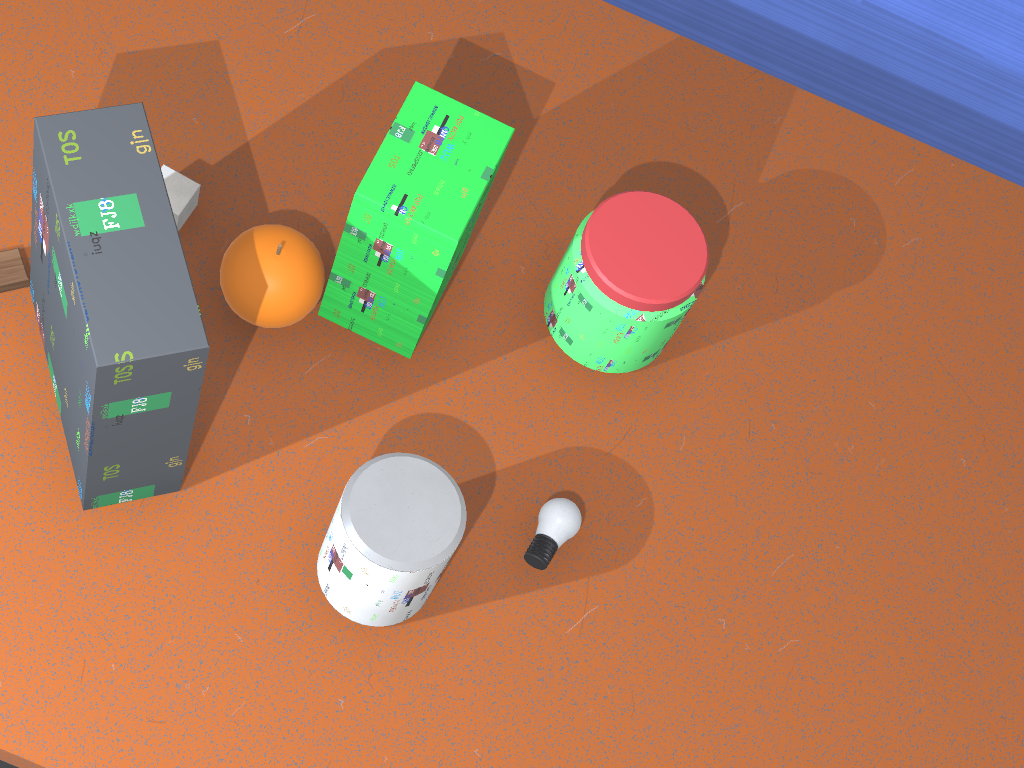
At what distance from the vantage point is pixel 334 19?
1.44 meters

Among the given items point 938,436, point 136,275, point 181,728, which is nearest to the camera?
point 136,275

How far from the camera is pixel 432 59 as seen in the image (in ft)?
4.72

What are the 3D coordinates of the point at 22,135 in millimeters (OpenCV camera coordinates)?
(-325, -165, 1341)

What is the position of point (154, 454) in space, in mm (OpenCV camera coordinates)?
(-211, 42, 1193)

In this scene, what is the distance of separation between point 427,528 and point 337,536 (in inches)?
2.17

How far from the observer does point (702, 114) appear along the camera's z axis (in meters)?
1.47

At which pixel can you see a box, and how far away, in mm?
[413,218], 1193 mm

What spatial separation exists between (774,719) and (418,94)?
45.3 cm

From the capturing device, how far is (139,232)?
1.10 meters

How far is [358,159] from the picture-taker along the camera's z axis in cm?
139.1

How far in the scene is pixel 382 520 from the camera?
45.83 inches

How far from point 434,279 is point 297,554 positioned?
192 mm

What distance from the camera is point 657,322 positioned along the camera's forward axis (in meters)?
1.29

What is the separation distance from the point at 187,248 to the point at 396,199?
0.661 feet

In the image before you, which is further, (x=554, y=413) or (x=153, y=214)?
(x=554, y=413)

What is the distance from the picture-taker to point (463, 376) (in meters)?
1.34

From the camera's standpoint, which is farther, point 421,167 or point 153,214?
point 421,167
